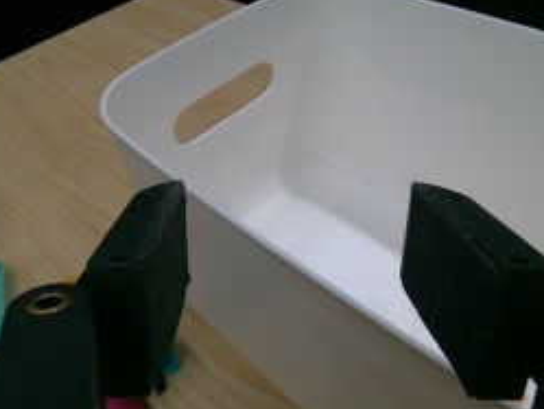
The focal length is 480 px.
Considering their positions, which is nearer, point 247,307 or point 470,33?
point 247,307

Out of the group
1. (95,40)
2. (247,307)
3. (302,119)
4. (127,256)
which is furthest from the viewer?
(95,40)

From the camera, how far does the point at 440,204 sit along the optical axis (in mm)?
93

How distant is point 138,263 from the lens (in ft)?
0.234

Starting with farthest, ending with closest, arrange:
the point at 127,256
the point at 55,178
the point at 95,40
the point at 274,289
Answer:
the point at 95,40 > the point at 55,178 > the point at 274,289 > the point at 127,256

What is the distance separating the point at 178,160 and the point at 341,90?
0.128 metres

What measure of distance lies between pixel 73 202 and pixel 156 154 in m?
0.153

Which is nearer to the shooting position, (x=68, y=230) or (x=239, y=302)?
(x=239, y=302)

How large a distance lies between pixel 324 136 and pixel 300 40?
7.8 cm

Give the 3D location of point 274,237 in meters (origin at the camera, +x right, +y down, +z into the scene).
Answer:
(0.001, 0.023, 0.338)

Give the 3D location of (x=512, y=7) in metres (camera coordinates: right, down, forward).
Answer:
(0.776, -0.636, 1.549)

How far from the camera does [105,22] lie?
1.952 ft

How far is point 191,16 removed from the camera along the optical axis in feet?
1.951

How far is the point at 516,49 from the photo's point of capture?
24.4 cm

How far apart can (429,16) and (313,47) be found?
0.078m

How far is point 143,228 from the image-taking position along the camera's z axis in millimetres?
82

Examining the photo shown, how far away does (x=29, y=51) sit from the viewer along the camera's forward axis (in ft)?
1.825

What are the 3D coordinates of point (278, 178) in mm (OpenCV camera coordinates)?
(5, -20, 364)

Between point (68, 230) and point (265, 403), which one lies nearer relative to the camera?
point (265, 403)

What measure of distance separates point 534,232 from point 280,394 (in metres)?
0.180

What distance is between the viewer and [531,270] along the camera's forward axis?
7.1 cm

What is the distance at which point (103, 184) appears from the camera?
0.390 metres

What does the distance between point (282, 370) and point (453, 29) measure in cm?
20.1
